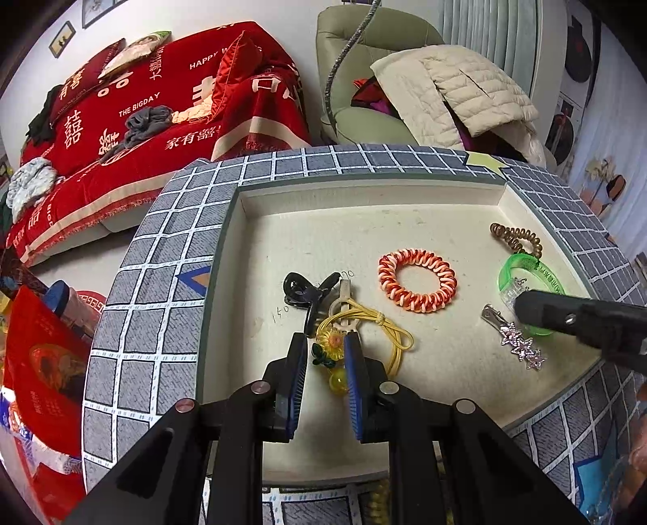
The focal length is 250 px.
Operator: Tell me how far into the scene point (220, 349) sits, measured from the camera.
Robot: 124 mm.
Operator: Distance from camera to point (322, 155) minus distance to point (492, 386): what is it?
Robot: 183 mm.
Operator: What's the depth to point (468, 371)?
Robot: 127 mm.
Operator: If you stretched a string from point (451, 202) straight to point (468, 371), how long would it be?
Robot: 177 mm.
